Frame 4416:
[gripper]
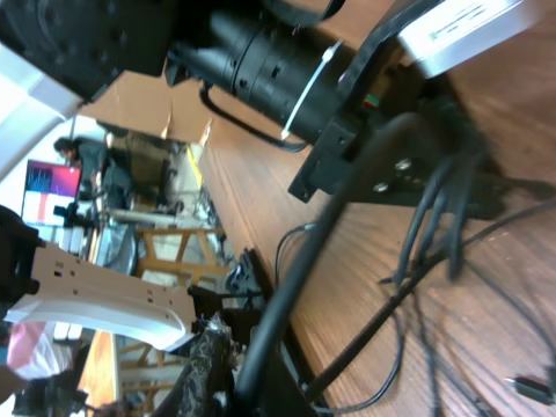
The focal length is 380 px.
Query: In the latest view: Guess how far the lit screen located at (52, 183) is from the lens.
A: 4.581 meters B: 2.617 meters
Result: B
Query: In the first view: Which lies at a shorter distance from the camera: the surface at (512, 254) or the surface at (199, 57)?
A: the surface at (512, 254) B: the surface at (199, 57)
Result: B
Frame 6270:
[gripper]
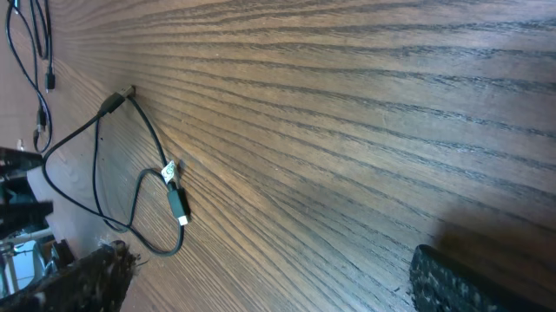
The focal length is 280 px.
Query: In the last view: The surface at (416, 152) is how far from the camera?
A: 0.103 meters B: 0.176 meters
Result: A
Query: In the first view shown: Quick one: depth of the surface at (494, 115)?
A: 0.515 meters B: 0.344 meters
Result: B
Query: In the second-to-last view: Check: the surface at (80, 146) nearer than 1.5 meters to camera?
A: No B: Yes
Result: A
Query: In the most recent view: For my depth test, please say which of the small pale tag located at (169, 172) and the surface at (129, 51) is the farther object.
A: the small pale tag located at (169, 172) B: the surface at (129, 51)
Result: B
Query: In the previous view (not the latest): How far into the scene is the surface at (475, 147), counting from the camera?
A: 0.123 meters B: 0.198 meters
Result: B
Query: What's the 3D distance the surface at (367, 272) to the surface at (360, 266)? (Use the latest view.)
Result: 0.004 meters
